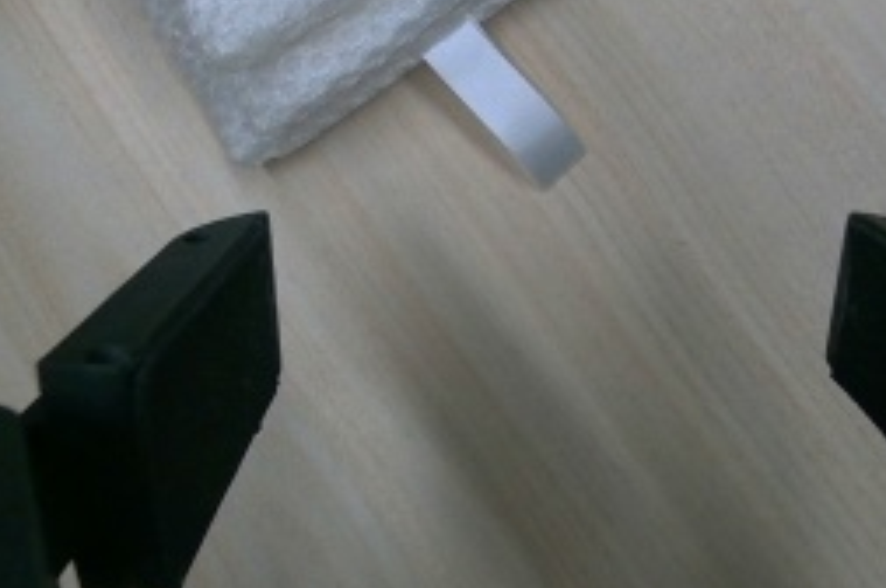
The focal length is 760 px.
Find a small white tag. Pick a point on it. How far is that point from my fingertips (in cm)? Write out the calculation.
Where the fingertips would meet: pixel (549, 253), depth ≈ 11.2 cm
Small white tag: pixel (502, 106), depth ≈ 13.2 cm
Forward = object depth − fingertip depth = 13.2 − 11.2 = 2.0 cm
Right of the fingertips ≈ -0.6 cm
Down from the fingertips ≈ -2.4 cm
Straight-line distance = √(forward² + right² + down²) = √(2.0² + (-0.6)² + (-2.4)²) = 3.2 cm
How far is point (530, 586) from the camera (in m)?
0.128
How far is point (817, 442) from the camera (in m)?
0.127
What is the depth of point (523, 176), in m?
0.133
